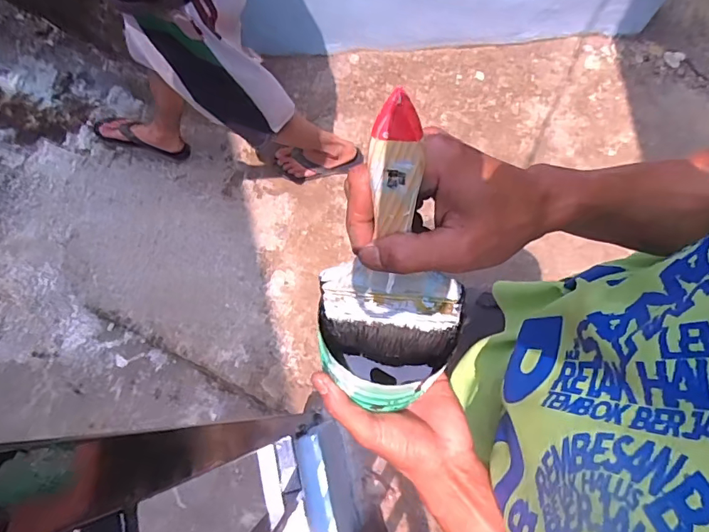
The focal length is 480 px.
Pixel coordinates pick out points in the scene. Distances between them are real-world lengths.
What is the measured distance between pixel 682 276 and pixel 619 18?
1.730 m

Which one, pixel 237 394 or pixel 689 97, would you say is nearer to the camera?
pixel 237 394

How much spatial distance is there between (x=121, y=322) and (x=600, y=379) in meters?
1.506

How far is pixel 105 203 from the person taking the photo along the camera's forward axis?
1671 mm

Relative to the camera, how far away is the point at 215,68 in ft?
2.920

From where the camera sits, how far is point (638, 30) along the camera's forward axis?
1.672 meters

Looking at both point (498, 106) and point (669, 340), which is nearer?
point (669, 340)

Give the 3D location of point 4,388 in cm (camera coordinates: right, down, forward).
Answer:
(-111.1, 38.7, 152.4)

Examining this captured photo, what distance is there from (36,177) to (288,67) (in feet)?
3.343

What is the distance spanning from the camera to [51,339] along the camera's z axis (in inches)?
62.16

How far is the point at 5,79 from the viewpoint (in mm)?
1889

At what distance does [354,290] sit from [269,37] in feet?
4.896

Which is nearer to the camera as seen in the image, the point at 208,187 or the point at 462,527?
the point at 462,527

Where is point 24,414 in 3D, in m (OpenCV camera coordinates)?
(-1.039, 0.469, 1.512)

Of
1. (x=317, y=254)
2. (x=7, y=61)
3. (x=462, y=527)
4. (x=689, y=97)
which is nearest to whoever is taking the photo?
(x=462, y=527)

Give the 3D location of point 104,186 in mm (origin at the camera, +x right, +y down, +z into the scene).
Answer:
(-882, -280, 1691)

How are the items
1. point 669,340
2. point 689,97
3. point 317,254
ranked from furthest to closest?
point 689,97 > point 317,254 > point 669,340

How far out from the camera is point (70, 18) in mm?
1857

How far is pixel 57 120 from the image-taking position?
6.007ft

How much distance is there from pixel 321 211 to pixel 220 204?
13.05 inches

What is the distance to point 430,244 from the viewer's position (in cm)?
26.1

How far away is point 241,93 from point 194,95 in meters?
0.101

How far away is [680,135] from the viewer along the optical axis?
1.635 meters
